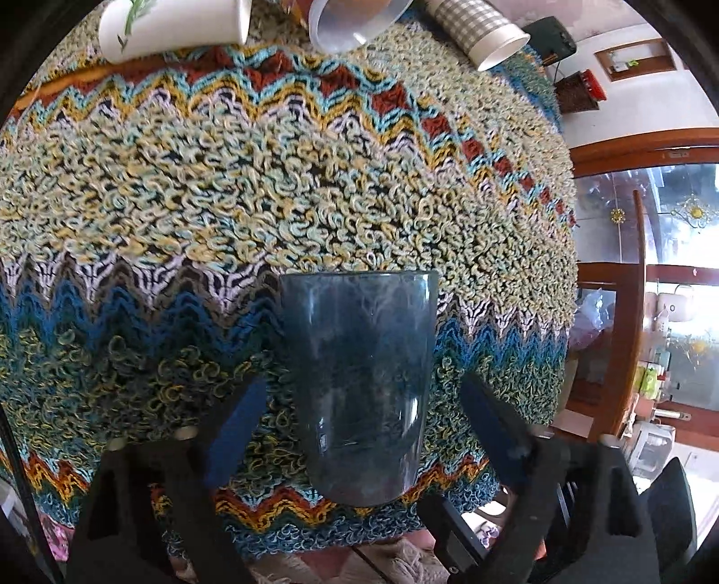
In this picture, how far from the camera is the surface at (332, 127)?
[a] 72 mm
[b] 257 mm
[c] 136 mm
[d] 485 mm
c
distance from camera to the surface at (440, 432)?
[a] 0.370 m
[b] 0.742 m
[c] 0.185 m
c
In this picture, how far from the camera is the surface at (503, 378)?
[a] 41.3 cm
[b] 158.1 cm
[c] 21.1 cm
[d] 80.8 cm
c
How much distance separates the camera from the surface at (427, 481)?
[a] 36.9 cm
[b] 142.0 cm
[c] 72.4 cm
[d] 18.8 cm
d
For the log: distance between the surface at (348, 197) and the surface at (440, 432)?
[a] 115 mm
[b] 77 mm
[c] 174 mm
c
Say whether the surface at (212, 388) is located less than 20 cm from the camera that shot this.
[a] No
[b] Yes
b
